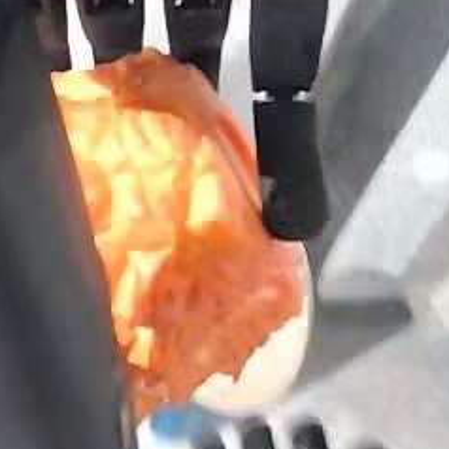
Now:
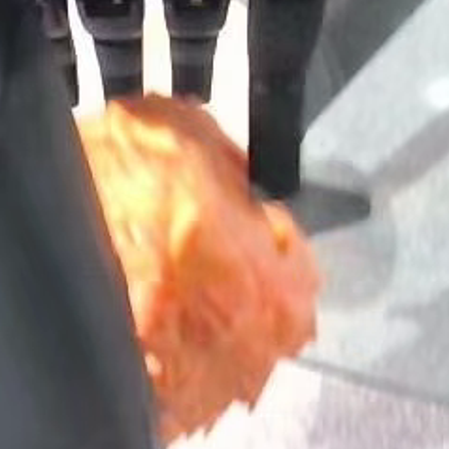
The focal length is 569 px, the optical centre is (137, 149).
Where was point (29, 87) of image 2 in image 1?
on the gripper
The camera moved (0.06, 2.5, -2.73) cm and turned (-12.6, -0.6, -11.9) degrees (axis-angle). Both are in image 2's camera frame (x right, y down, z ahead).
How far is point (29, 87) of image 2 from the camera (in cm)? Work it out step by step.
In image 1: it moves with the camera, so can't triangulate
Estimated depth ≈ 5.4 cm
